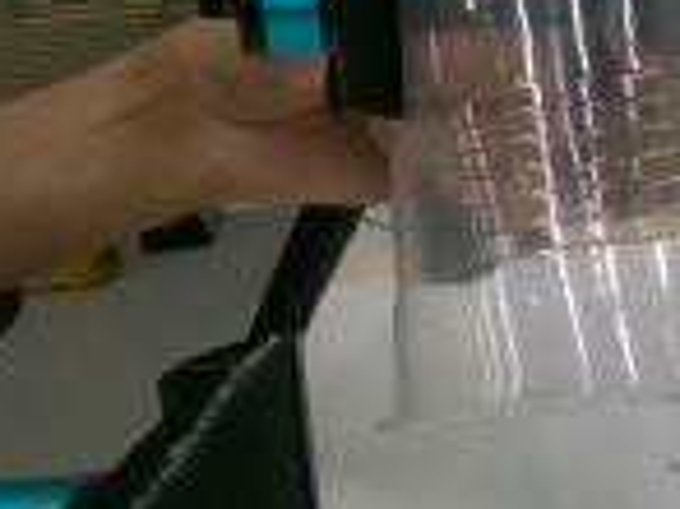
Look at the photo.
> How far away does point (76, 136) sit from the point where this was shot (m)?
It's about 0.373 m away.
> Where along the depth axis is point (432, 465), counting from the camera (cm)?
About 38.0 cm from the camera.
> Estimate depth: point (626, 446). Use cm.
Somewhere near 36.5 cm.
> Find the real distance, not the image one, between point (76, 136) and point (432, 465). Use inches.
~6.6 in
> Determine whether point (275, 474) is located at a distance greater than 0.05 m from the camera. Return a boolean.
True
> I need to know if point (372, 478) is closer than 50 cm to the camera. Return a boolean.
True
